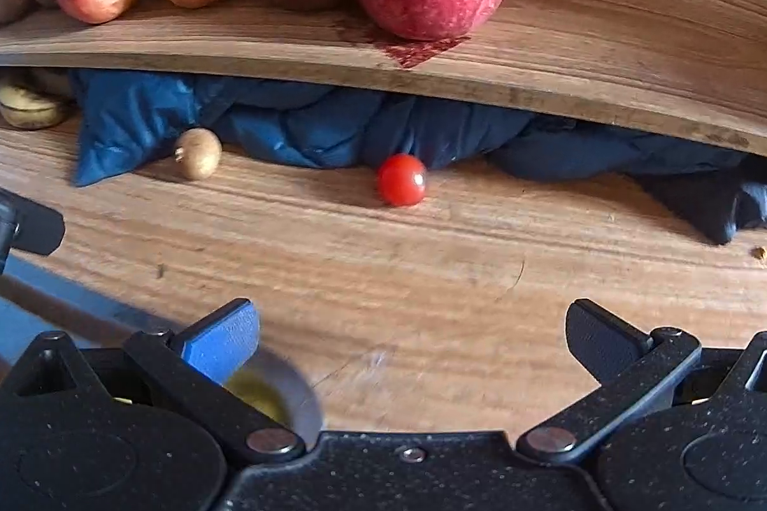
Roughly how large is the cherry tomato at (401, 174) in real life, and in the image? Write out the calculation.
Physical size ~ 2.5 cm
Opposite edges: (401, 153), (401, 206)
Size in the image = 206 - 153 = 53 px
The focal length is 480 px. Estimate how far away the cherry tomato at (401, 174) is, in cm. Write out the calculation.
Distance from the camera = focal length * physical size / size in the image = 480 * 2.5 / 53 = 22.6 cm
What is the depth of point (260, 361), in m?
0.165
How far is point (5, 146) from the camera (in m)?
0.266
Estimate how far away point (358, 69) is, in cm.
20.8
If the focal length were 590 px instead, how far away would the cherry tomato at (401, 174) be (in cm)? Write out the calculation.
Distance from the camera = focal length * physical size / size in the image = 590 * 2.5 / 53 = 27.8 cm
